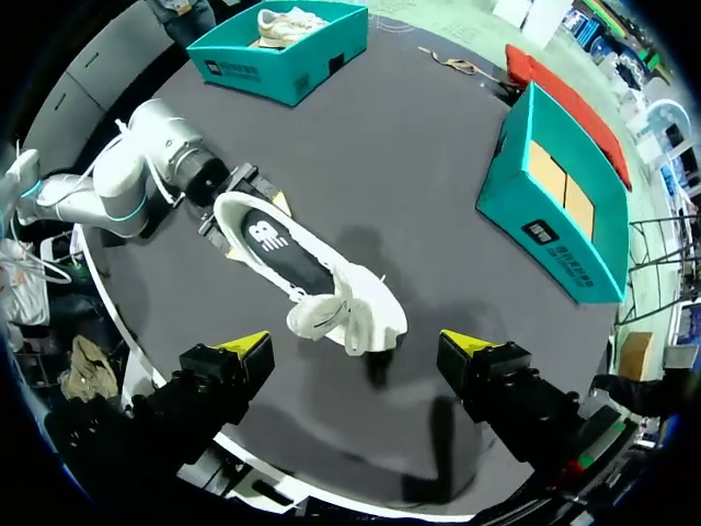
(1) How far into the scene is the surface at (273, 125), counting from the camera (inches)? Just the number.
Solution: 15.3
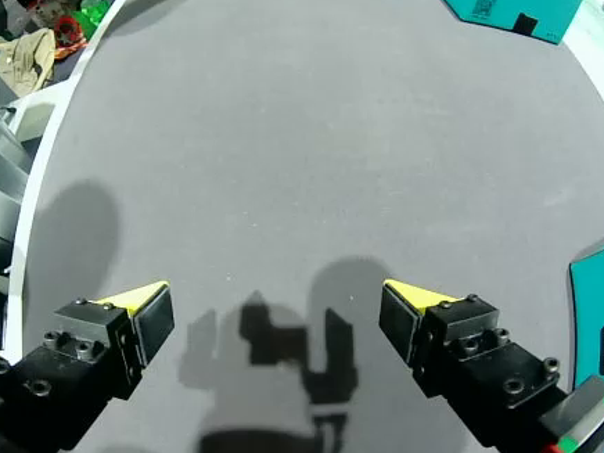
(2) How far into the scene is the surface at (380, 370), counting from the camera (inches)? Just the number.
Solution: 8.2
